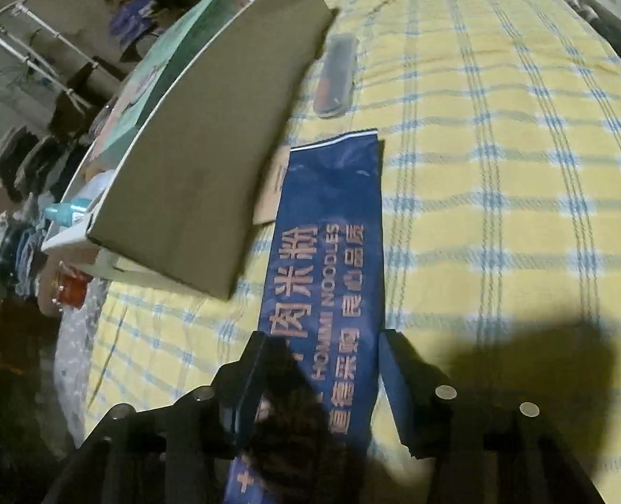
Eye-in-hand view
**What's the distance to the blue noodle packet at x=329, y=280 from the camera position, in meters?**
0.128 m

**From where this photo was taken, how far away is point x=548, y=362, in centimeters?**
7.9 cm

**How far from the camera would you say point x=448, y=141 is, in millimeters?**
144 mm

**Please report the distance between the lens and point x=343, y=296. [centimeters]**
12.3 cm

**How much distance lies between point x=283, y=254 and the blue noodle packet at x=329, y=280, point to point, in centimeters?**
2.9 cm

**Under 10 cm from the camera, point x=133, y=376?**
nope

